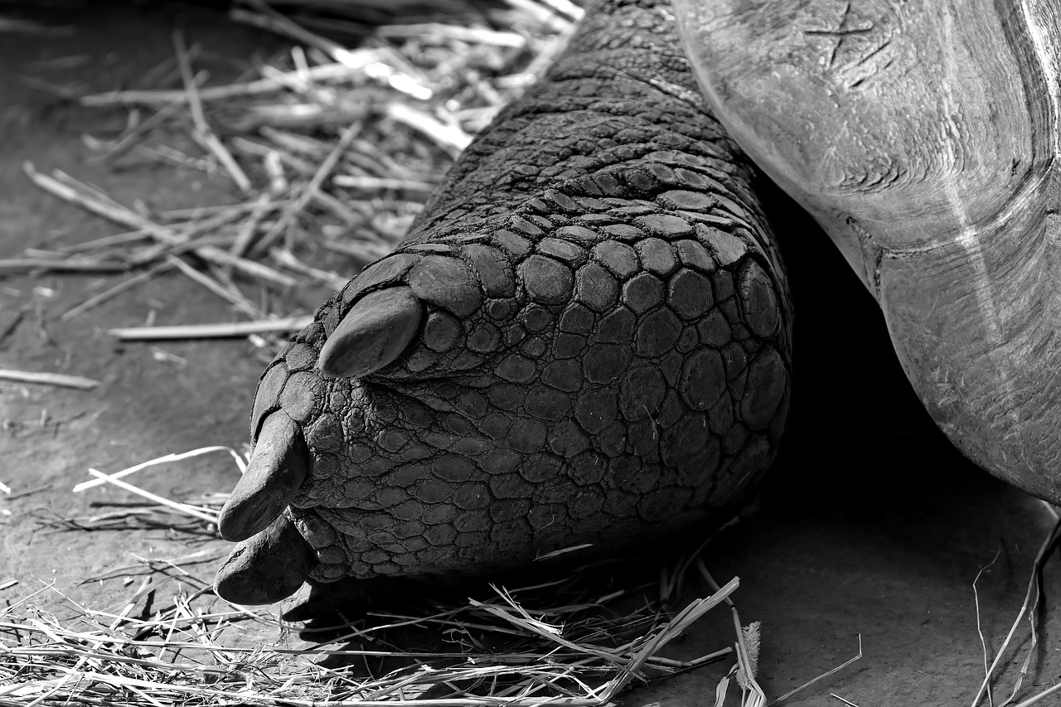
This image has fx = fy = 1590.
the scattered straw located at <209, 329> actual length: 0.080 m.
